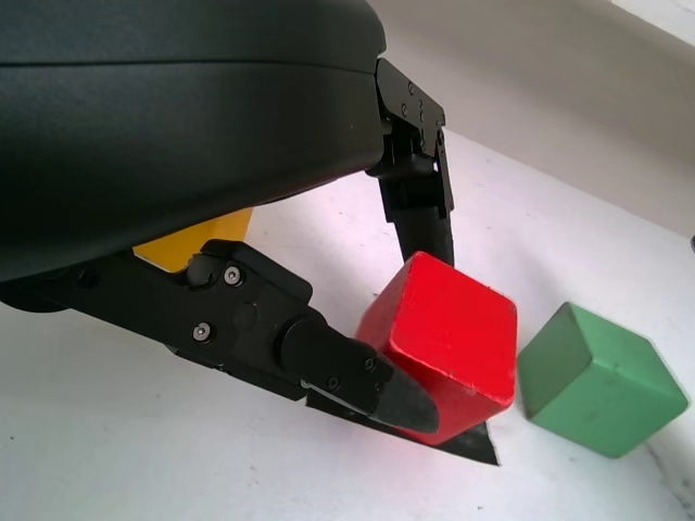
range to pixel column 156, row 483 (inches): 5.0
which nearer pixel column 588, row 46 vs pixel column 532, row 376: pixel column 532, row 376
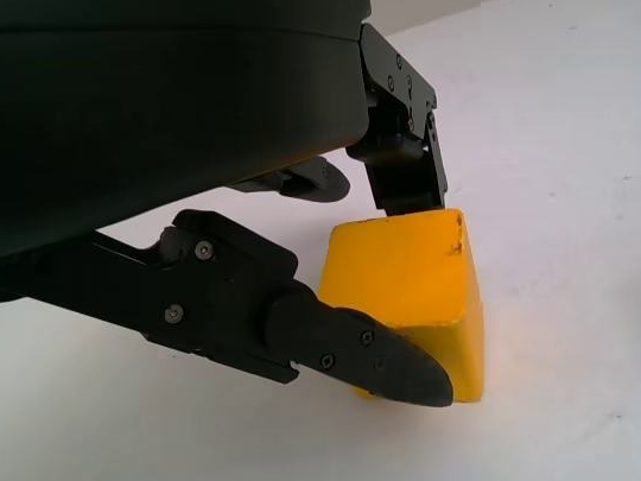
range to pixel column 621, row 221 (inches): 7.1
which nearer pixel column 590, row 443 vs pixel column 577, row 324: pixel column 590, row 443
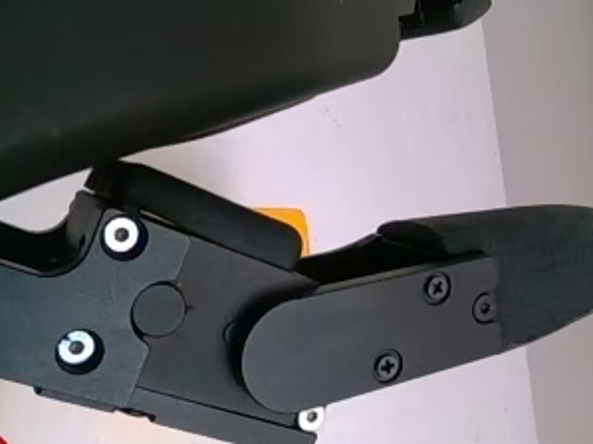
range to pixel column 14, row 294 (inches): 3.1
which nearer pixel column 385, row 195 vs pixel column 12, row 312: pixel column 12, row 312
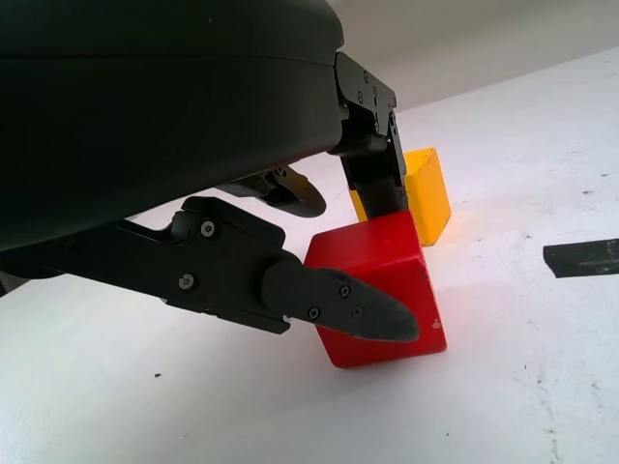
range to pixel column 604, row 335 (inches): 5.1
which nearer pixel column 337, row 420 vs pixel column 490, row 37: pixel column 337, row 420
